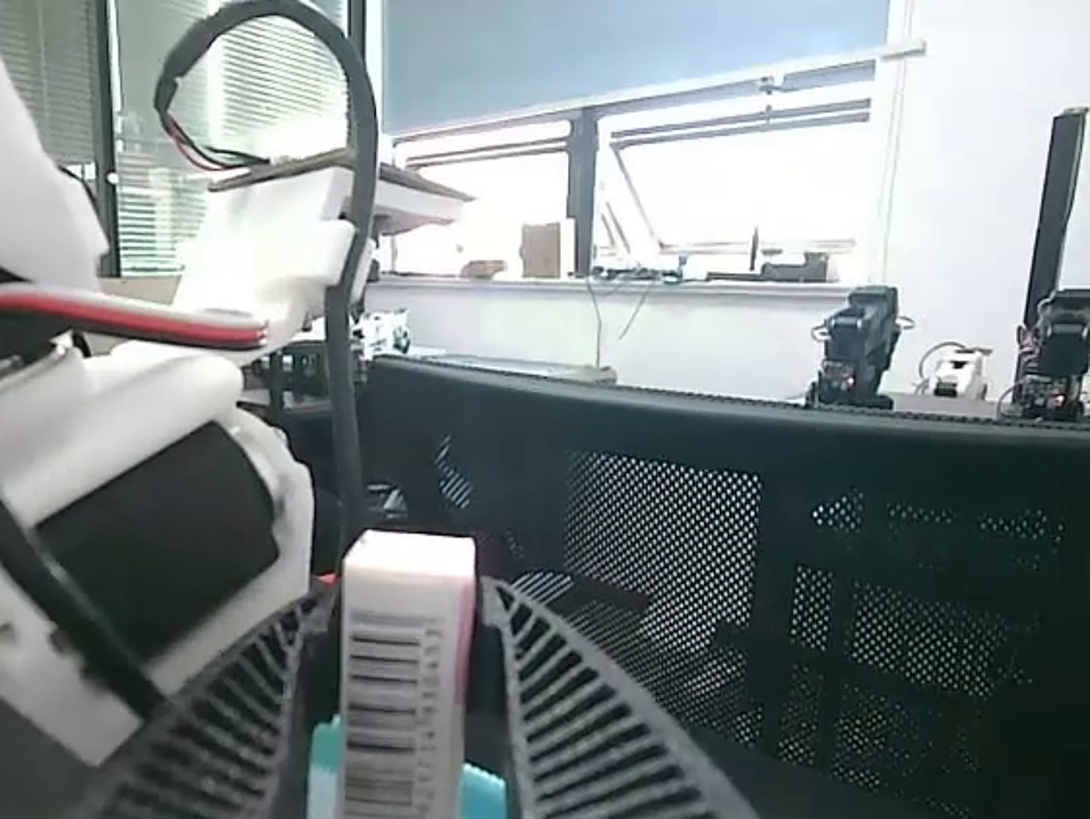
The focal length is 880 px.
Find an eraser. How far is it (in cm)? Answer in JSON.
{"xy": [402, 738], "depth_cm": 12.3}
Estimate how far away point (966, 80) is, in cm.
216.5
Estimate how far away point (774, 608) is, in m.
0.45
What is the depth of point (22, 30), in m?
2.99
